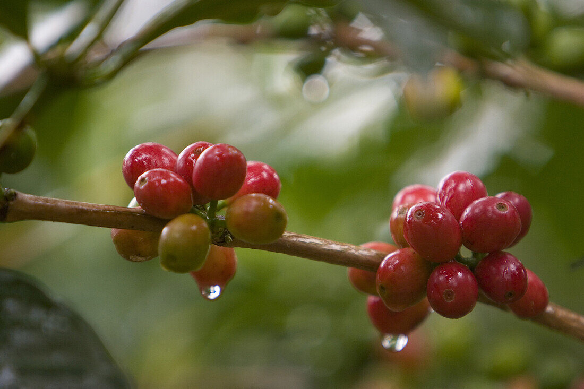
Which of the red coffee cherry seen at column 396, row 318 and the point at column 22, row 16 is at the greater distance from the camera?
The point at column 22, row 16 is deeper.
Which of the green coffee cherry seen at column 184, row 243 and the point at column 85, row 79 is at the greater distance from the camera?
The point at column 85, row 79 is deeper.
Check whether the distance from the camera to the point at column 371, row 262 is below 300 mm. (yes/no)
Yes.
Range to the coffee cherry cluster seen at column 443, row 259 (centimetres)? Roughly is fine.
Close to 20 cm.
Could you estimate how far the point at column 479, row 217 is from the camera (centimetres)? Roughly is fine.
Its depth is about 19 cm.
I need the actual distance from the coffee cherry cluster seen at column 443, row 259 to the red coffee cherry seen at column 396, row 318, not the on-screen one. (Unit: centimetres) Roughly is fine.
~3 cm
